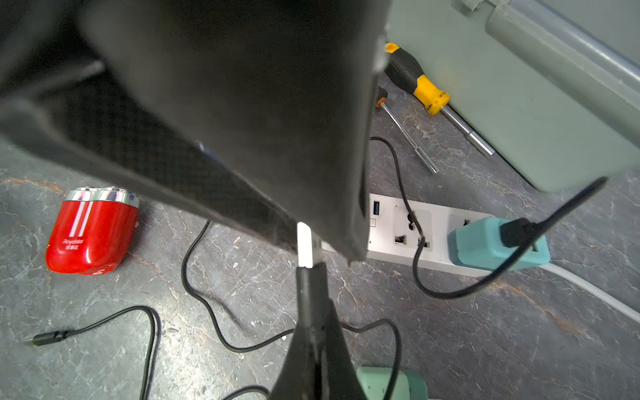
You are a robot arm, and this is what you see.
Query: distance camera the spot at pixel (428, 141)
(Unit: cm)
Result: It's about 26.9 cm away.
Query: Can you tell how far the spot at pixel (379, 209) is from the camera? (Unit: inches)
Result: Roughly 7.9 in from the viewpoint.
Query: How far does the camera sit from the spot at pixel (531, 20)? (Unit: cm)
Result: Approximately 17.8 cm.
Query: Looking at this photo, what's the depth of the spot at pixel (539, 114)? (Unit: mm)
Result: Close to 212 mm.
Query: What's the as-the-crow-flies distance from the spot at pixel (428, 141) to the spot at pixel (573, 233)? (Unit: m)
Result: They're about 0.169 m apart.
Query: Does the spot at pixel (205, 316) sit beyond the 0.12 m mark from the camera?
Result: Yes.
